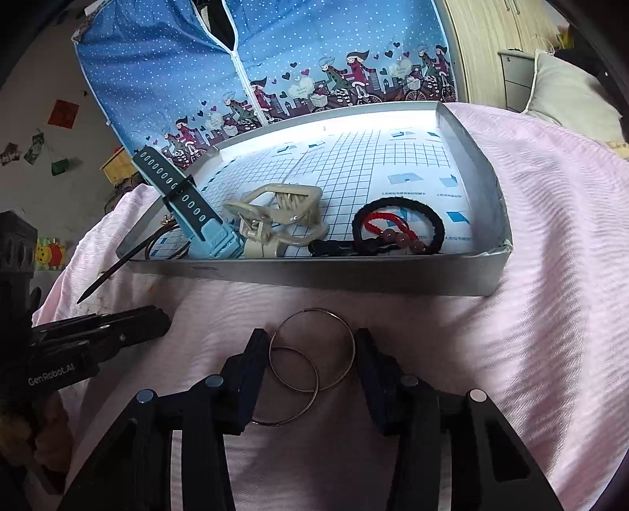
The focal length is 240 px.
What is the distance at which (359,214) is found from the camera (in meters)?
0.14

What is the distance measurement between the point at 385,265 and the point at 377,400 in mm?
52

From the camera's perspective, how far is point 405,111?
0.22 meters

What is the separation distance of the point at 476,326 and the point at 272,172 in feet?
0.79

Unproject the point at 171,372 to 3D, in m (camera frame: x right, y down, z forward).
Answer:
(-0.088, 0.063, 0.125)

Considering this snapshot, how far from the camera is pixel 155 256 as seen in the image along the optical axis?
23.1 cm

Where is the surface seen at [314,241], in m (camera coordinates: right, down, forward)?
(0.002, -0.019, 0.143)

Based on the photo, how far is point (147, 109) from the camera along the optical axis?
2.273 ft

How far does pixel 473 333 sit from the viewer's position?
0.09m

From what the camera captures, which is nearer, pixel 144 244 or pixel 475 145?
pixel 475 145

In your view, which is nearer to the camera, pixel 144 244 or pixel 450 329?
pixel 450 329

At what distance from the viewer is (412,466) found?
4.2 cm

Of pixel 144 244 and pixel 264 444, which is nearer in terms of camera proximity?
pixel 264 444

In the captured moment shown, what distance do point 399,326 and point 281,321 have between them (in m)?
0.06

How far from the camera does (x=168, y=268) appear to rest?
0.17 metres

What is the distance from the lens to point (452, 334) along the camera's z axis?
0.297ft

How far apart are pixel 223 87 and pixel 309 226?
0.89m

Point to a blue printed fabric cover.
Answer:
(275,59)
